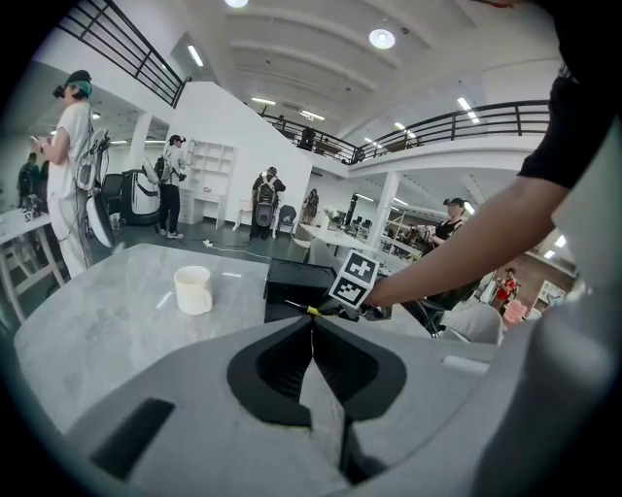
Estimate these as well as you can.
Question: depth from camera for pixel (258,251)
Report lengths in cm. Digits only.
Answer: 264.1

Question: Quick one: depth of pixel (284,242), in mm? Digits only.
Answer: 3542

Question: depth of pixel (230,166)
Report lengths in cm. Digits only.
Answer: 308.2

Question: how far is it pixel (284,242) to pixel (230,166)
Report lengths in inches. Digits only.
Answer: 91.1

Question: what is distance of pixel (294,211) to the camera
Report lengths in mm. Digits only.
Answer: 3838

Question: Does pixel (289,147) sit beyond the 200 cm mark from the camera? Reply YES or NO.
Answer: YES

